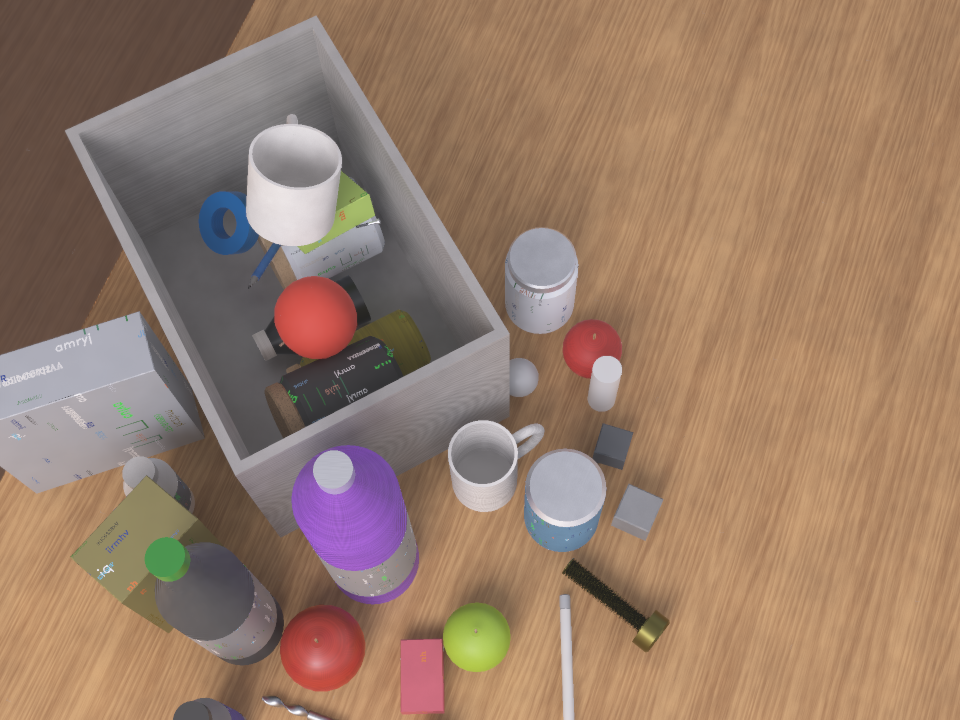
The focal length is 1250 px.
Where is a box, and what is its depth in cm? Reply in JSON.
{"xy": [91, 403], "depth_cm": 111.1}
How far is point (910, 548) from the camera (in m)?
1.218
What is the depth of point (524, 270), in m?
1.212
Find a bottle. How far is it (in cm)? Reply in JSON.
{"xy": [214, 600], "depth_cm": 99.8}
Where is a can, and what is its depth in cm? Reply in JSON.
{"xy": [563, 499], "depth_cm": 113.1}
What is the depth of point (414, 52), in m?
1.442
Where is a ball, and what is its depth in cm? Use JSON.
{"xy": [522, 377], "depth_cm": 125.1}
